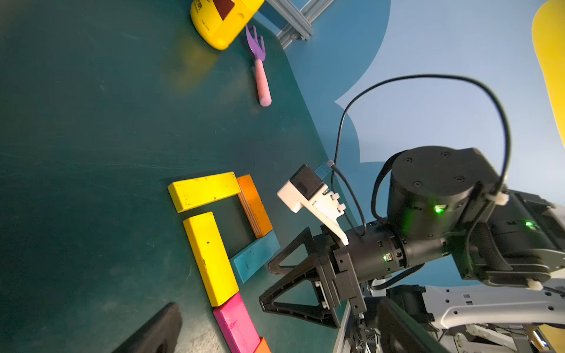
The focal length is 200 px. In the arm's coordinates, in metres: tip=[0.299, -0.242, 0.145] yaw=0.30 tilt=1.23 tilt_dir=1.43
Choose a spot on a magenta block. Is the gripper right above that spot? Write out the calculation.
Magenta block: at (232, 315)
Going straight down, the gripper lands at: (160, 309)
Error right in the image ≈ 0.068 m
Error up in the image ≈ -0.004 m
Image right, in the arm's axes = (cos(yaw), sin(yaw)) = (cos(0.30), sin(0.30)) = (0.955, 0.296)
Image up, in the arm's axes = (-sin(yaw), cos(yaw)) = (-0.296, 0.955)
Move = error right × image right + error up × image up = 0.068 × (0.955, 0.296) + (-0.004) × (-0.296, 0.955) = (0.066, 0.016) m
Target = tip + move = (0.299, -0.242) + (0.066, 0.016) = (0.365, -0.226) m
Distance to move = √(0.066² + 0.016²) = 0.068 m
Lined up (within 0.02 m)? 0.068 ≥ 0.02, so no
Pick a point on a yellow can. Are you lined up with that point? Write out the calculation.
Yellow can: at (220, 17)
Going straight down, the gripper lands at: (160, 309)
Error right in the image ≈ -0.043 m (measured in the arm's xy plane; from this camera angle, the point appears right of the landing spot)
Error up in the image ≈ 0.338 m
Image right, in the arm's axes = (cos(yaw), sin(yaw)) = (cos(0.30), sin(0.30)) = (0.955, 0.296)
Image up, in the arm's axes = (-sin(yaw), cos(yaw)) = (-0.296, 0.955)
Move = error right × image right + error up × image up = -0.043 × (0.955, 0.296) + 0.338 × (-0.296, 0.955) = (-0.141, 0.310) m
Target = tip + move = (0.299, -0.242) + (-0.141, 0.310) = (0.158, 0.068) m
Distance to move = √((-0.141)² + 0.310²) = 0.341 m
Lined up (within 0.02 m)? 0.341 ≥ 0.02, so no
